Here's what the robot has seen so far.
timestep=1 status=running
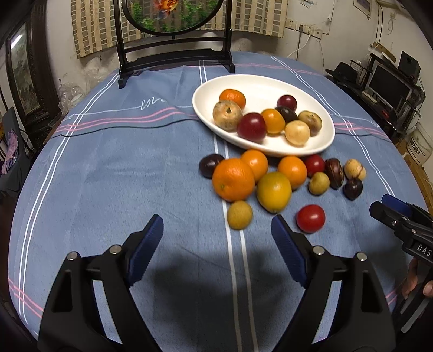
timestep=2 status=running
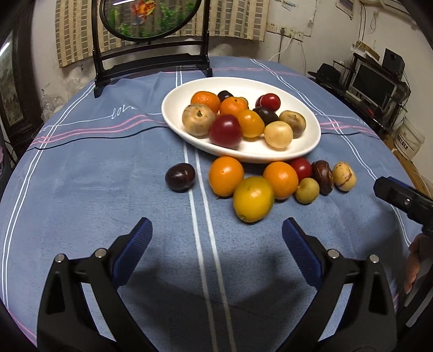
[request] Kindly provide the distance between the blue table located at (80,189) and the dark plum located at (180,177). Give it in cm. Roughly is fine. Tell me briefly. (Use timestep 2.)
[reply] Approximately 13cm.
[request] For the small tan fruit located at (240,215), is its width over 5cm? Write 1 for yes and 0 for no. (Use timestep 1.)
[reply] 0
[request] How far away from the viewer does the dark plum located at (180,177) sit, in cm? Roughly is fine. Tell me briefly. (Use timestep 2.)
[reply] Roughly 16cm.
